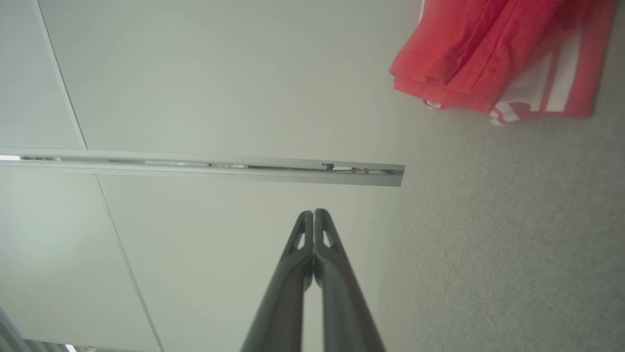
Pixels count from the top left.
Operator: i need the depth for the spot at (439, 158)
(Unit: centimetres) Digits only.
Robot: 27.9
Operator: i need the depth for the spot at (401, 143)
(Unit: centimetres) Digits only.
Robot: 70.3
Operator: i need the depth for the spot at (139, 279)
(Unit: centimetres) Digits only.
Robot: 92.5
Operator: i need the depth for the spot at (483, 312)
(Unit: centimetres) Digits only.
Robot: 18.7
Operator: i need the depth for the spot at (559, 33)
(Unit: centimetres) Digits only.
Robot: 13.0
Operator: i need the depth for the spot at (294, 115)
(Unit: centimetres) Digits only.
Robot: 67.9
